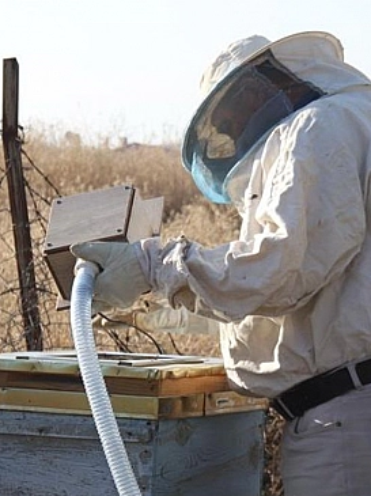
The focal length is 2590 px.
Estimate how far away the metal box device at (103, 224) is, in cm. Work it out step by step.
Endpoints: (54, 282), (163, 197)
Real size: about 34.5 cm
Size in pixels = sqrt((163 - 54)^2 + (282 - 197)^2) = 138 px
Distance from the camera = focal length * real size / size in pixels = 2590 * 34.5 / 138 = 647.5 cm
